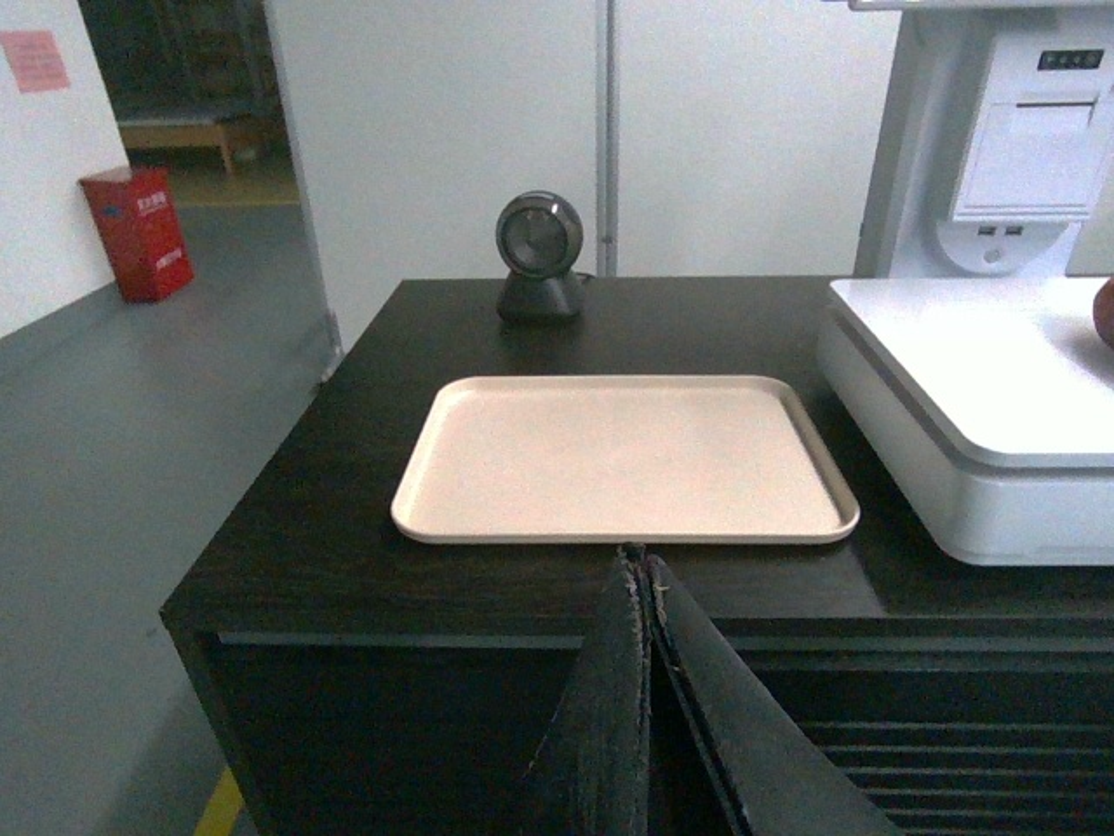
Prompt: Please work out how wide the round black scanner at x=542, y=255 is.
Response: Around 8.0 cm, I'd say.

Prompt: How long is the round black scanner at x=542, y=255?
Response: I'd say 13.3 cm.

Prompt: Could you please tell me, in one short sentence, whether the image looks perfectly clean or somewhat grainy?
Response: The image looks somewhat grainy, with visible noise in the darker areas.

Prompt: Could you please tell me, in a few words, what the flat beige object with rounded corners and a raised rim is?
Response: A beige tray

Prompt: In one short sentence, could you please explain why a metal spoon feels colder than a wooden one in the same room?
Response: Metal conducts heat away from your hand faster than wood does.

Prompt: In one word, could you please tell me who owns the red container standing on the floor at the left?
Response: Unknown

